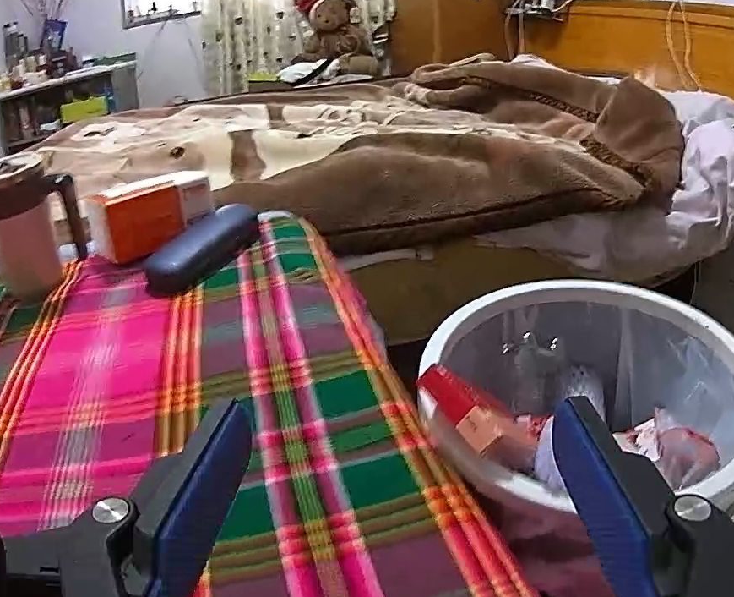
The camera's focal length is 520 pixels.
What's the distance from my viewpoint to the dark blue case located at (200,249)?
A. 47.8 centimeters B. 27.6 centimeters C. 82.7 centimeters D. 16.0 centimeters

A

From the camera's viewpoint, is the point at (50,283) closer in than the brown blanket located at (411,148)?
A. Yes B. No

A

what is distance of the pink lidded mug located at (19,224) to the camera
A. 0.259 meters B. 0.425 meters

B

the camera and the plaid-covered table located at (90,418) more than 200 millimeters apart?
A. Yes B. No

A

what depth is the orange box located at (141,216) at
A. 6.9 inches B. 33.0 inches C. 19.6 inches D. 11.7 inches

C

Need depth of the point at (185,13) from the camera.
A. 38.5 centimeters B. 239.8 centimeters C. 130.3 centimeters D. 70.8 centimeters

B

